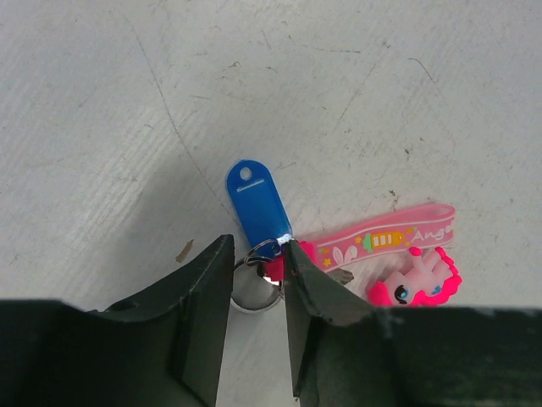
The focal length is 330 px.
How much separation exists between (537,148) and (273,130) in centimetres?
16.4

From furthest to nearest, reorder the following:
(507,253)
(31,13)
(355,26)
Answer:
(507,253) > (355,26) > (31,13)

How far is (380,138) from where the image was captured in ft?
0.57

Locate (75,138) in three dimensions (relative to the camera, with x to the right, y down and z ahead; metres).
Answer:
(-0.082, -0.029, 0.140)

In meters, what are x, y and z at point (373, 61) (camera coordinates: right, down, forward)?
(0.053, -0.074, 0.169)

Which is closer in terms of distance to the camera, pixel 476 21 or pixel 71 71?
pixel 71 71

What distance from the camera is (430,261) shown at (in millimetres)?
175

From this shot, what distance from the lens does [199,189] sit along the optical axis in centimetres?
15.4

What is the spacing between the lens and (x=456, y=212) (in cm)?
18.9

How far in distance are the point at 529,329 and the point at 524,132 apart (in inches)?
8.43

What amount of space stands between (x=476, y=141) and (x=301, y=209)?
11.1 centimetres

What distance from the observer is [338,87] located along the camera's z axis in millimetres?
166

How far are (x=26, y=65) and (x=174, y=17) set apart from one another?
6.3 cm

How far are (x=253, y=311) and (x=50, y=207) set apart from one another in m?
0.10

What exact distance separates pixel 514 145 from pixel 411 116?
72 mm

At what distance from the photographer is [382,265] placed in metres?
0.18

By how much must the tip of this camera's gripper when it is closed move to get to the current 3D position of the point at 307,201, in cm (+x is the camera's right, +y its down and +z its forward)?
(2.4, -2.0, 1.7)

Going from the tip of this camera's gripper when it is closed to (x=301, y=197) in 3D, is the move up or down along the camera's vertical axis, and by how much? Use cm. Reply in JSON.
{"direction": "up", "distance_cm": 2.2}

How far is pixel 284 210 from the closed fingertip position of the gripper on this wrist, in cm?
2.4

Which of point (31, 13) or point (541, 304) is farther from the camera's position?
point (541, 304)

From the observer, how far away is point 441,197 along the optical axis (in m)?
0.18

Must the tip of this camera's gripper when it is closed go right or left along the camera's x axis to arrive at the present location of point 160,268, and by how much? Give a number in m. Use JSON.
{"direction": "left", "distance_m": 0.045}

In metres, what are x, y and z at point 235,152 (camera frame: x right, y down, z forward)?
(-0.016, -0.026, 0.156)

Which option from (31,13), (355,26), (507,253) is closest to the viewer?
(31,13)

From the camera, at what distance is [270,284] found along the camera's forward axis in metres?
0.17

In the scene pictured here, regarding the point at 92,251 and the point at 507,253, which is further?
the point at 507,253

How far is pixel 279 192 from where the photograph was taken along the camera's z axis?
16.3cm
